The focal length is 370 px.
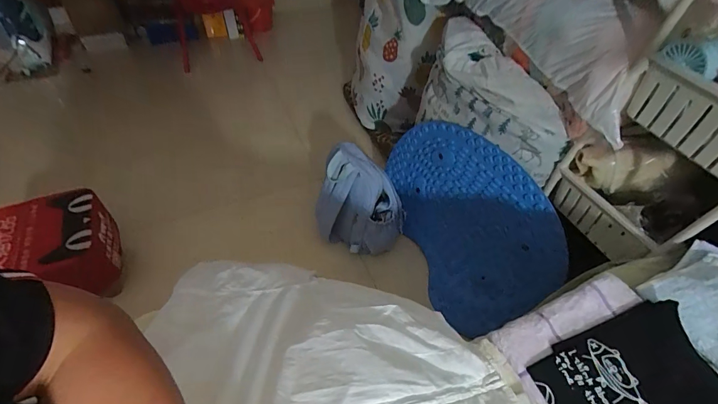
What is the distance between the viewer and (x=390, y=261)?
115.8 cm

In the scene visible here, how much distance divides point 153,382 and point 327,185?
82.5cm

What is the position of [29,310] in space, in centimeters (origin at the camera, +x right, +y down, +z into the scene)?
(-21.9, 7.2, 24.6)

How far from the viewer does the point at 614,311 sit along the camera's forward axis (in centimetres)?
55.0

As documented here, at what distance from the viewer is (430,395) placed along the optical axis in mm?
436

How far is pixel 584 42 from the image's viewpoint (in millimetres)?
730

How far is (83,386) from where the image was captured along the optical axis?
0.823 feet

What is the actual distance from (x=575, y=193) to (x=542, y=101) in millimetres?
223

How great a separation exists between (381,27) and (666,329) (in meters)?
1.26

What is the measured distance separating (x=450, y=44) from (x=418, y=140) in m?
0.28

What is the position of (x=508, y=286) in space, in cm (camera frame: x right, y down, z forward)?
(39.4, 22.2, 97.7)

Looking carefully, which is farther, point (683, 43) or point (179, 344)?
point (683, 43)

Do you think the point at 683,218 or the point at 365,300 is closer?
the point at 365,300

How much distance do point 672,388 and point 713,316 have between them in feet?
0.45

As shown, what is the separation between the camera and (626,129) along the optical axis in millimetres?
810

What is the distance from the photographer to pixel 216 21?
6.066 ft

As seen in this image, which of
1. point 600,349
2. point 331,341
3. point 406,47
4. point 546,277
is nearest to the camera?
point 331,341

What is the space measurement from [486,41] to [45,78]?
218.8 cm

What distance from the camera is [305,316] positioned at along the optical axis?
0.49 metres

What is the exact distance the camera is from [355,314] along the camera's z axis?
19.40 inches

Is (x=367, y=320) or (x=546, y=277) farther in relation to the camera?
(x=546, y=277)

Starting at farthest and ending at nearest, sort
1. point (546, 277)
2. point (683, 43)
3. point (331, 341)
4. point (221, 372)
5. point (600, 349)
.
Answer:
point (546, 277)
point (683, 43)
point (600, 349)
point (331, 341)
point (221, 372)

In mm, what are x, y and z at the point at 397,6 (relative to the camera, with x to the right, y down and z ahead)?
(141, -714, 1354)
